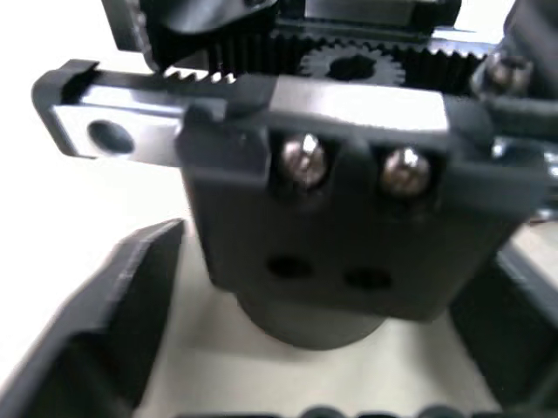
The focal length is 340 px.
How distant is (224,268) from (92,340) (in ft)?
0.080

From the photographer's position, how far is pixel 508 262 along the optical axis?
2.59 inches

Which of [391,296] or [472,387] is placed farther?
[472,387]

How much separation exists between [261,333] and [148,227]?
3.9cm

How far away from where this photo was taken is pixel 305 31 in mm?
62

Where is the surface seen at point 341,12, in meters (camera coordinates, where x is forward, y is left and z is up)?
(0.067, -0.013, 0.039)

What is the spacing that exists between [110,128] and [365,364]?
3.01 inches

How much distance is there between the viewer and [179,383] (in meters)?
0.080

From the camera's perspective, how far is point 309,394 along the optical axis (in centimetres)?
8.0

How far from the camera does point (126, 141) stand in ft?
0.180

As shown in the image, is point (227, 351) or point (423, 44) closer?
point (423, 44)

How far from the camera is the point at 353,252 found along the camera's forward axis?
5.2cm

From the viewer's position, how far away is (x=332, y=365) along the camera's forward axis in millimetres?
84

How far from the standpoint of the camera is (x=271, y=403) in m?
0.078

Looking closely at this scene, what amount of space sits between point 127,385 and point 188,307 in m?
0.030

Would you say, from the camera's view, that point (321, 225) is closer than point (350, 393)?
Yes

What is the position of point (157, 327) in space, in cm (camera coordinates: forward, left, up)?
(7.3, 2.6, -2.5)

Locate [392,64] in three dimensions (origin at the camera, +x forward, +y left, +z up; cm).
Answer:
(5.7, -2.0, 2.4)

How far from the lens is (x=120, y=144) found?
0.056 meters
